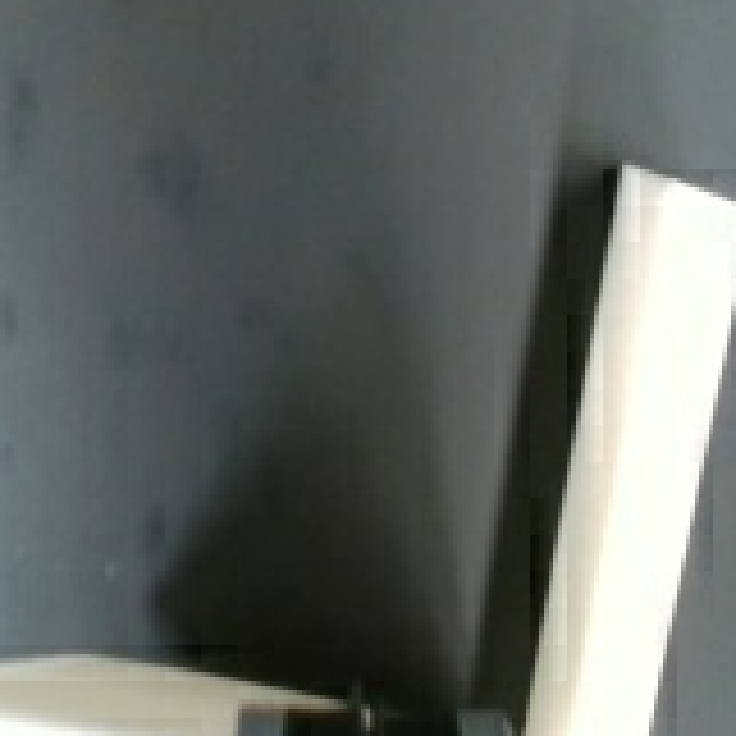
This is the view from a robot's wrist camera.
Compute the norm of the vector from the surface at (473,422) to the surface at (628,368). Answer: Approximately 4.4 cm
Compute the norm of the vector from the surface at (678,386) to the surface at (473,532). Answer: Approximately 6.2 cm
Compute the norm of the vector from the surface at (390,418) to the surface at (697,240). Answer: Approximately 8.4 cm
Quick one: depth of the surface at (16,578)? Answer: Approximately 21.2 cm
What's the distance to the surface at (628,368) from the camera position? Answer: Approximately 19.4 cm
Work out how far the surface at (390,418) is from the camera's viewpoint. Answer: Approximately 21.6 cm
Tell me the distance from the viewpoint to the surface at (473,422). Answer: Approximately 21.8 cm
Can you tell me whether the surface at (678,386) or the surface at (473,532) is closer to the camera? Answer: The surface at (678,386)
